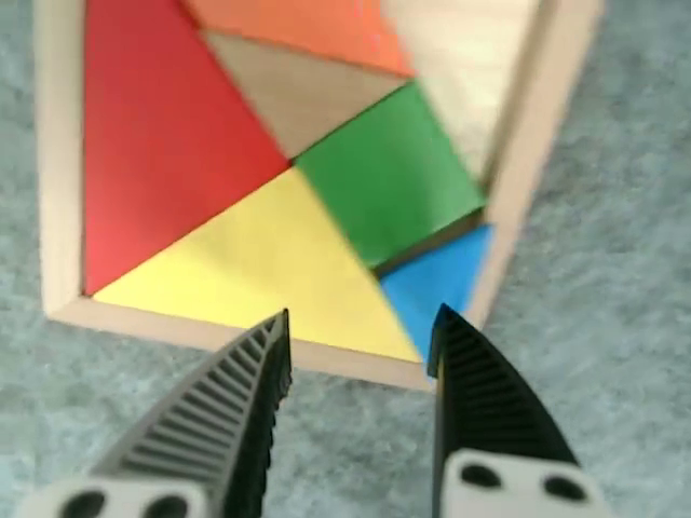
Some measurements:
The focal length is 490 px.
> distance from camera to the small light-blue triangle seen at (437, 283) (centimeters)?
12.7 cm
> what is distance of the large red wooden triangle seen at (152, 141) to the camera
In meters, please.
0.107 m
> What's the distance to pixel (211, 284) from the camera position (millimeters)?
127 mm
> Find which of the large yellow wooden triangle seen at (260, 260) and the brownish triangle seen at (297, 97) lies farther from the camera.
The large yellow wooden triangle
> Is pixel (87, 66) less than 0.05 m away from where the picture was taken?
No
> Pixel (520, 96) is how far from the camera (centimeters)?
10.5 cm
